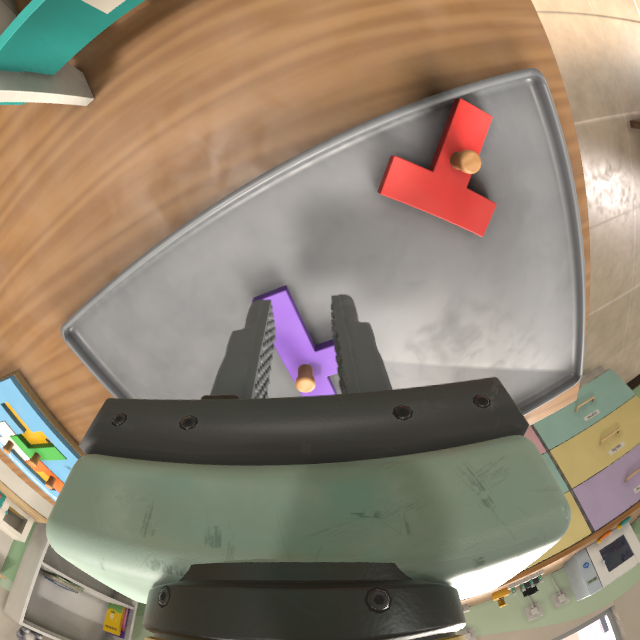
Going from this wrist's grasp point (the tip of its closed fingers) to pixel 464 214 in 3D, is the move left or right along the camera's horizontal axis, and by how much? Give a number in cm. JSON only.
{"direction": "right", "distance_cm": 10.8}

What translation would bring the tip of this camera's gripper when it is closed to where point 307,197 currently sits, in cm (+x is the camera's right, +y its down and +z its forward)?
(0.1, -7.7, 3.6)

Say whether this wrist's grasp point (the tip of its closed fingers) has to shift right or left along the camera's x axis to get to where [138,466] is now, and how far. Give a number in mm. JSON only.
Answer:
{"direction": "left", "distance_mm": 30}

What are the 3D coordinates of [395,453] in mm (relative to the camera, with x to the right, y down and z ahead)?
(16, 28, 61)

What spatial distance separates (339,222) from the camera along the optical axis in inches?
8.22

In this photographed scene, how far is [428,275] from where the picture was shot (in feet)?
0.755

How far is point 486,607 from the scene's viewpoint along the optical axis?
0.990 metres

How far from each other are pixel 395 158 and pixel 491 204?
77 mm

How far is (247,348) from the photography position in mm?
119

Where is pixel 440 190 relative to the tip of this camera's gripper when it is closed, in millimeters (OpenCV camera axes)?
(88, -82, 26)

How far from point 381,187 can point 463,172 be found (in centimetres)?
5.8

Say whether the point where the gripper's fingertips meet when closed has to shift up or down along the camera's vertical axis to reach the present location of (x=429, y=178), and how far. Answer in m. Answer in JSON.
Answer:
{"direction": "up", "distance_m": 0.088}

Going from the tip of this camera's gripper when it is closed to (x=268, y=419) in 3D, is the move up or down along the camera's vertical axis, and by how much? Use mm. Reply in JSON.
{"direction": "down", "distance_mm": 26}

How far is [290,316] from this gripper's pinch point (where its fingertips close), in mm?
68

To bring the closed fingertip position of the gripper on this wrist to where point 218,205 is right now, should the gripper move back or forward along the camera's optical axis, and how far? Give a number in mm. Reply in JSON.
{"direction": "forward", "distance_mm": 23}

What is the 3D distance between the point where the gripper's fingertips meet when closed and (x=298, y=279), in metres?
0.070

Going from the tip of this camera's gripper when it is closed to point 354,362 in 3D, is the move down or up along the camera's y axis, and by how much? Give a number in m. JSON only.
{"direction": "down", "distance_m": 0.017}

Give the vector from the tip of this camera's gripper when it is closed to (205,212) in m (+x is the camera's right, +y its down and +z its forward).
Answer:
(-0.064, -0.065, 0.024)

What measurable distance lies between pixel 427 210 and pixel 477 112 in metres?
0.079

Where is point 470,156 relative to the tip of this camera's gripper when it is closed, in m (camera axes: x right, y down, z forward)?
(0.098, -0.094, -0.004)
